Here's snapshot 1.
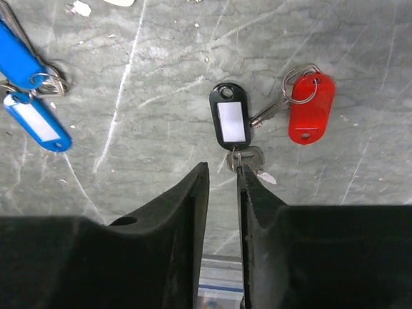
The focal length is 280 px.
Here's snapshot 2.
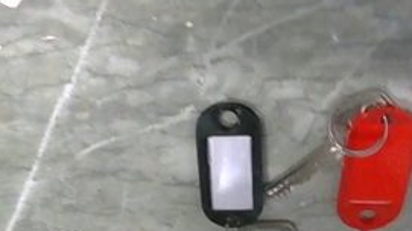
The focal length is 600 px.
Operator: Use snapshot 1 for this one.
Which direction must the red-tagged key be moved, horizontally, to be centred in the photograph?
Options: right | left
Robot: left
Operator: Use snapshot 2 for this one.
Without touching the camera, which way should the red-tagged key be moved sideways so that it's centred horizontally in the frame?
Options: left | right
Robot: left
